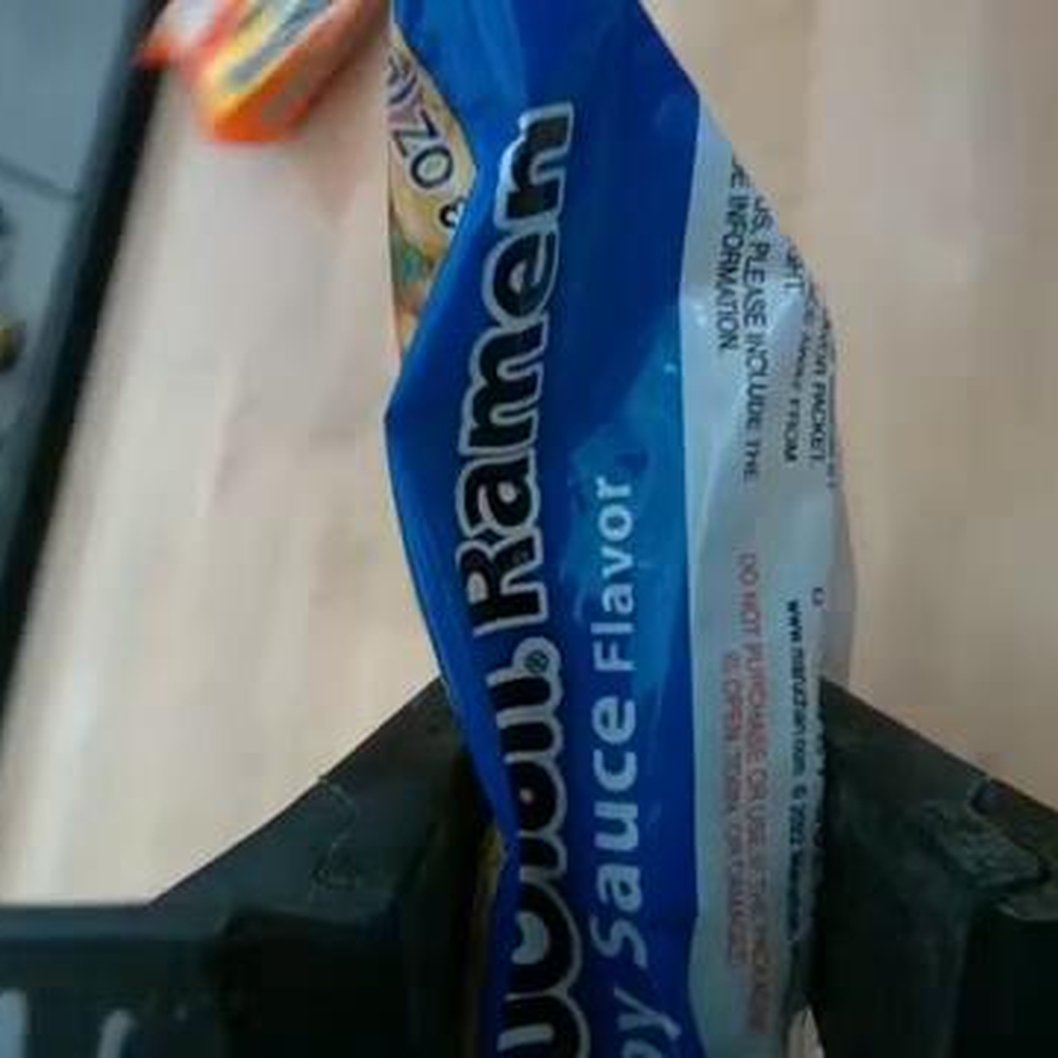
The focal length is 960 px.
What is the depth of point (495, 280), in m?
0.07
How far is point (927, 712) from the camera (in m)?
0.21
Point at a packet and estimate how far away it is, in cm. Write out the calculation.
Pixel: (612, 430)
Endpoints: (404, 529), (839, 529)
Apparent size = 839 − 404 = 435 px
Actual size ≈ 3.5 cm
Distance = focal length × actual size / apparent size = 960 × 3.5 / 435 = 7.7 cm
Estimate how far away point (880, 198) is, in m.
0.25
